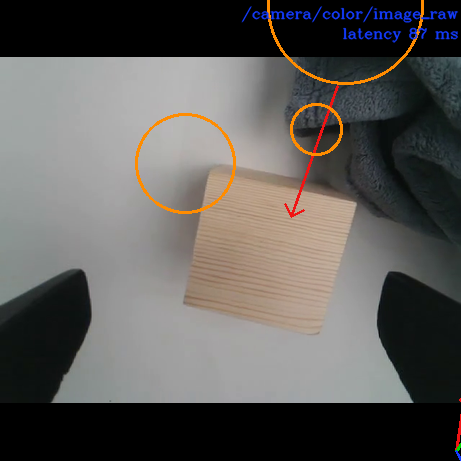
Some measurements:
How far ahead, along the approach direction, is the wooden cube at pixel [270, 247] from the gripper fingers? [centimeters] 7.0 centimeters
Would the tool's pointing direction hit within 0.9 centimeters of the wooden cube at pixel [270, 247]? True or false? false
